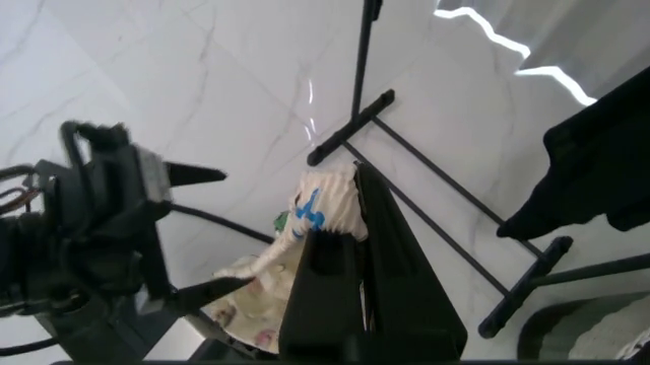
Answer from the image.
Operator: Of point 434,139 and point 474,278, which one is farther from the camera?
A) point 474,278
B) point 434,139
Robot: B)
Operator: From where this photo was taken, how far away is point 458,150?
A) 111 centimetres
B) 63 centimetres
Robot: A)
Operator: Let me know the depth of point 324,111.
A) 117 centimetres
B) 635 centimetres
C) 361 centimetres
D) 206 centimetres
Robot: A)
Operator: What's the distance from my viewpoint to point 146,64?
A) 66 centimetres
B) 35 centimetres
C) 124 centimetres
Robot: C)
